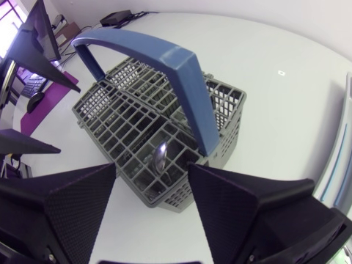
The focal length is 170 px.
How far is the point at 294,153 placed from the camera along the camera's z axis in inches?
8.88

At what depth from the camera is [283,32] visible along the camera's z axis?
1.305ft

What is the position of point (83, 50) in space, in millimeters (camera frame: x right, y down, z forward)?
(-132, -119, 196)

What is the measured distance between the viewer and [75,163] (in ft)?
1.069

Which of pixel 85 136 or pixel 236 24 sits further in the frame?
pixel 236 24

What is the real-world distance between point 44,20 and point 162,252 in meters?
0.987

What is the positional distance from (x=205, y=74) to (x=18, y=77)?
4.890 m

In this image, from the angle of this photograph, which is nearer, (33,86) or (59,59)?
(59,59)

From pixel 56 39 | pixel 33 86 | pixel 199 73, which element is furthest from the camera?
pixel 56 39

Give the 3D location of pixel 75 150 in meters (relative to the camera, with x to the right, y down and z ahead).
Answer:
(-0.241, 0.048, 0.348)

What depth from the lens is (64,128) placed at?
0.405 metres

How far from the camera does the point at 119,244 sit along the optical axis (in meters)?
0.215

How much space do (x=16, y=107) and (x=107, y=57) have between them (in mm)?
779

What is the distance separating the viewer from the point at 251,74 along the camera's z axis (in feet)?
1.096

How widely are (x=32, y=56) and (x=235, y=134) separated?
24.4cm

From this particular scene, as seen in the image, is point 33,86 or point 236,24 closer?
point 236,24

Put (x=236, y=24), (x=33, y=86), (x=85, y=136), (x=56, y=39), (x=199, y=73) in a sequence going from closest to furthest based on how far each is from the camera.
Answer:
1. (x=199, y=73)
2. (x=85, y=136)
3. (x=236, y=24)
4. (x=33, y=86)
5. (x=56, y=39)

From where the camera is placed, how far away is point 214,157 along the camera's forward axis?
15.4 centimetres

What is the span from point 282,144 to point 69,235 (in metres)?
0.294

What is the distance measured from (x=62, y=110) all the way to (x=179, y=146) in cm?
49.5

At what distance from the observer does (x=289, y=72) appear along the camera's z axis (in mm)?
311

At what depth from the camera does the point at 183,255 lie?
0.627ft

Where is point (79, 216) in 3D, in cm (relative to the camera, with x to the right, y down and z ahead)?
(-4.1, 3.8, 5.7)
